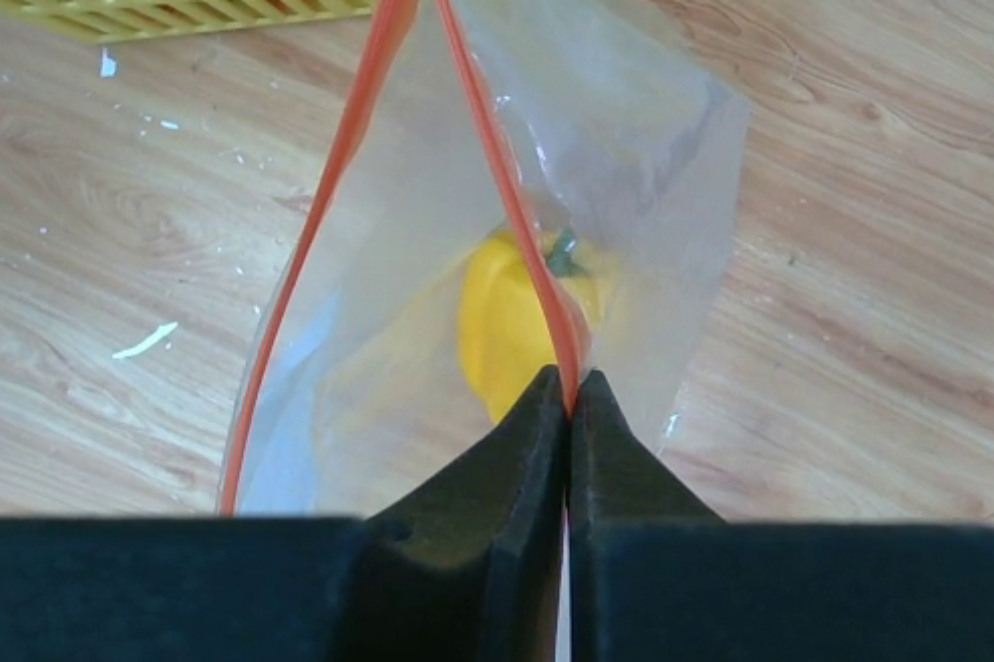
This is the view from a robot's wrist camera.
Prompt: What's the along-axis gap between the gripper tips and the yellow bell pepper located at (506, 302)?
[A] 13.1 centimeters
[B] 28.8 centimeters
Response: [A]

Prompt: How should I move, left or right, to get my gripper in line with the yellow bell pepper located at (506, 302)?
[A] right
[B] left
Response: [B]

